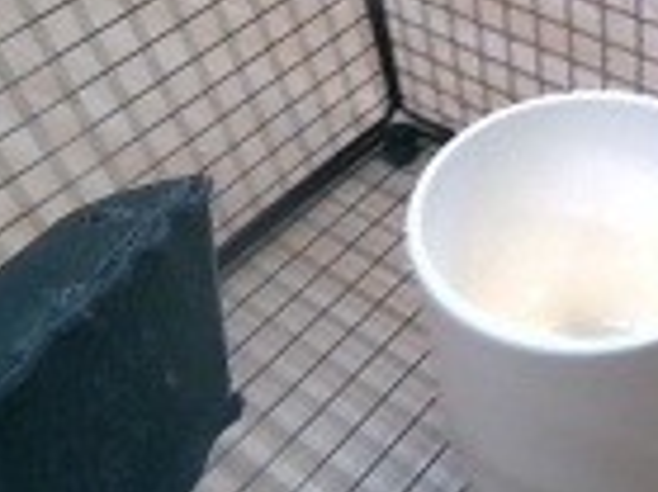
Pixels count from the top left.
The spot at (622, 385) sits 20.6 cm from the camera.
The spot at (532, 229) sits 27.3 cm from the camera.
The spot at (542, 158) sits 26.2 cm from the camera.
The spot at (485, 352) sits 21.4 cm from the camera.
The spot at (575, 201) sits 26.8 cm from the camera.
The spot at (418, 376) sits 32.5 cm from the camera.
